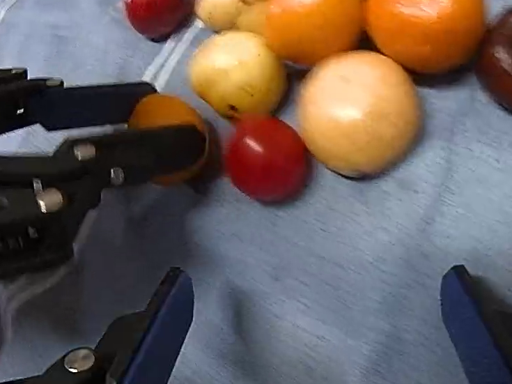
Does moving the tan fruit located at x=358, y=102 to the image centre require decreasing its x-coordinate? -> yes
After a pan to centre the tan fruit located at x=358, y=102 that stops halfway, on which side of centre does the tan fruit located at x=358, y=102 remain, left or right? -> right
